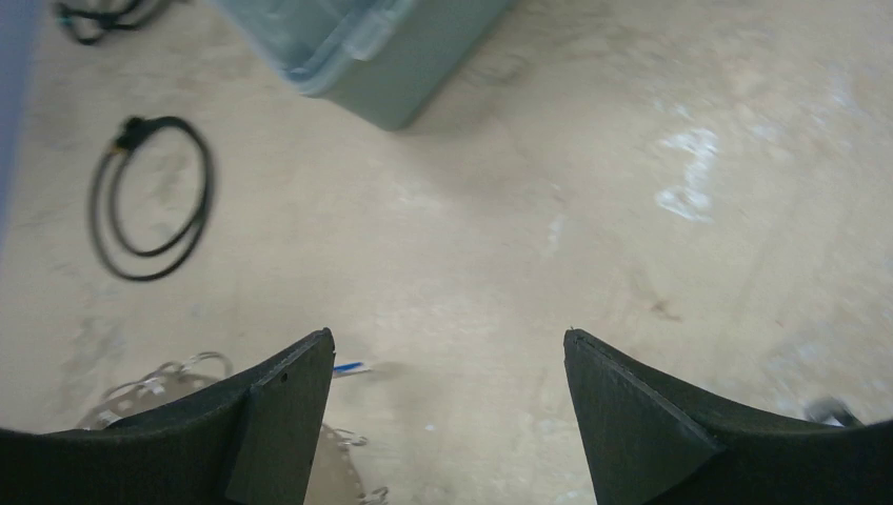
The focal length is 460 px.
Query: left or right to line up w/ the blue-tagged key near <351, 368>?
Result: From what I can see, left.
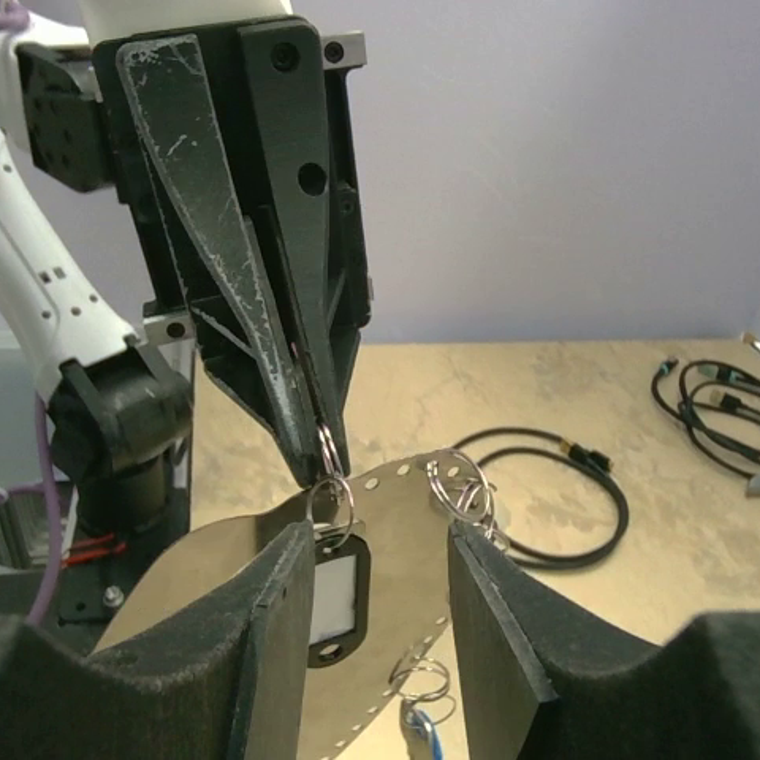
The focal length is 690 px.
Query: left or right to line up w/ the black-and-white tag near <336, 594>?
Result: From what I can see, left.
